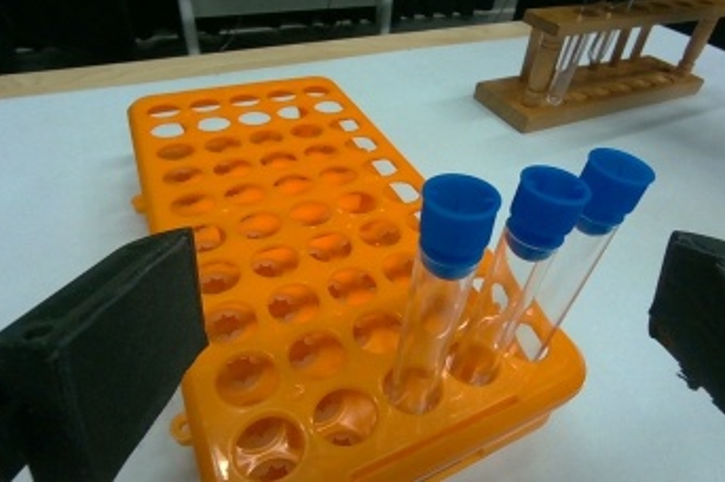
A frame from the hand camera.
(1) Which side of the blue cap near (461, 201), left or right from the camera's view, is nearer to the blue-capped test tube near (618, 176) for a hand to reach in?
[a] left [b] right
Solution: b
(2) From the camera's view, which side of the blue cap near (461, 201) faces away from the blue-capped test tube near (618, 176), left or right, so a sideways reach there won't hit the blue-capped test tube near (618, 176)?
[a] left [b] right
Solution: a
